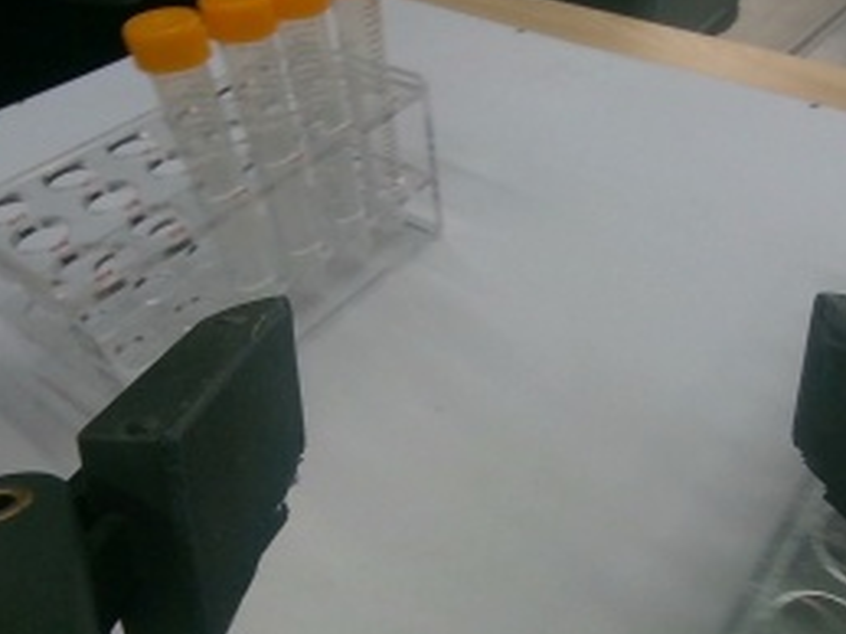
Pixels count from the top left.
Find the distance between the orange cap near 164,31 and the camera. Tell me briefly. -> Maybe 0.191 m.
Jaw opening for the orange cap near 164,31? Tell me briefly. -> Probably around 0.021 m.
